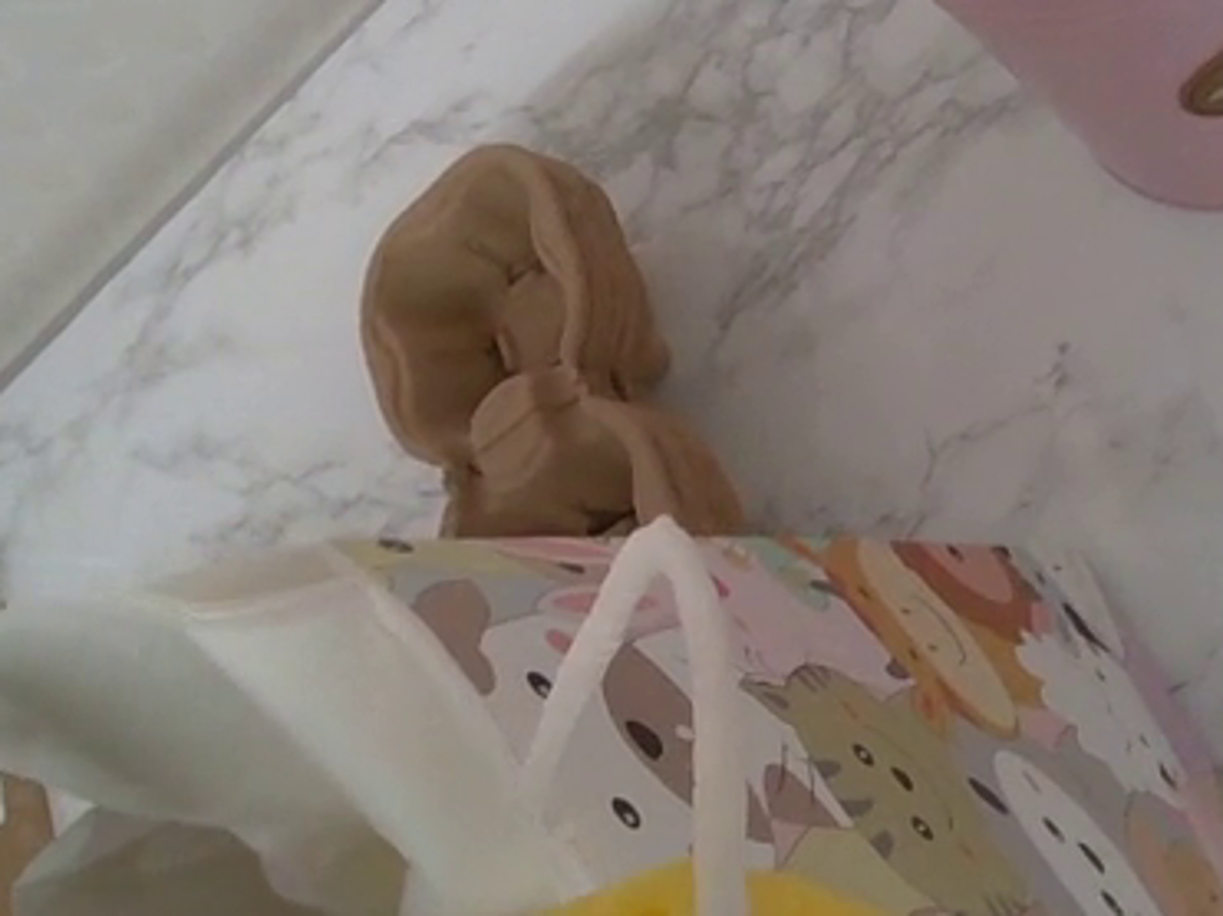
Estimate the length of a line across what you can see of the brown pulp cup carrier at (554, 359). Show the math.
Actual size ≈ 10.7 cm
Opposite edges: (391, 429), (655, 317)
Apparent size = √((655 - 391)² + (429 - 317)²) = 287 px
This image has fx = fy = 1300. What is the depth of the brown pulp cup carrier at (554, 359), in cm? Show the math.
Distance from the camera = focal length × actual size / apparent size = 1300 × 10.7 / 287 = 48.5 cm
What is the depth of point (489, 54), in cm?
59.3
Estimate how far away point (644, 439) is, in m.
0.409
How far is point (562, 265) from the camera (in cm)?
43.9
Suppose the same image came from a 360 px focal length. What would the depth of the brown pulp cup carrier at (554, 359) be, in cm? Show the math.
Distance from the camera = focal length × actual size / apparent size = 360 × 10.7 / 287 = 13.4 cm
